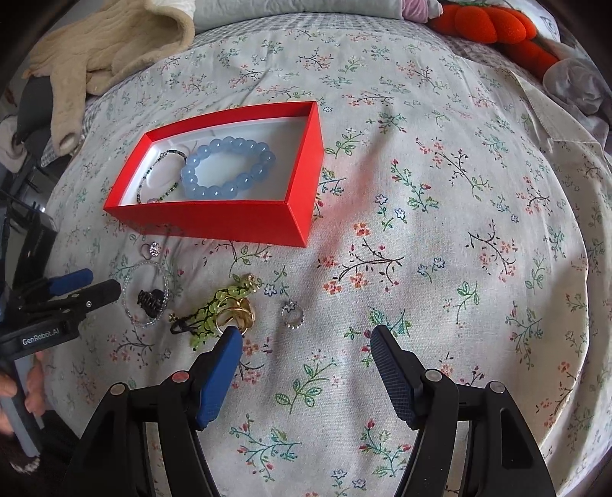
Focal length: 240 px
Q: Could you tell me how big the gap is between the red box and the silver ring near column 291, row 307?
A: about 4 cm
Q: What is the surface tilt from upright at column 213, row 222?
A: about 0 degrees
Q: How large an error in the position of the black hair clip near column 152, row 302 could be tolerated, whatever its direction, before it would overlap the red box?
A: about 5 cm
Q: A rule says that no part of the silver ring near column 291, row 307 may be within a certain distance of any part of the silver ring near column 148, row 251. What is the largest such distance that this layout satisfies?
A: about 13 cm
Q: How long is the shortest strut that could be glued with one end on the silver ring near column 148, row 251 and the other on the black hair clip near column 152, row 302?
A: about 3 cm
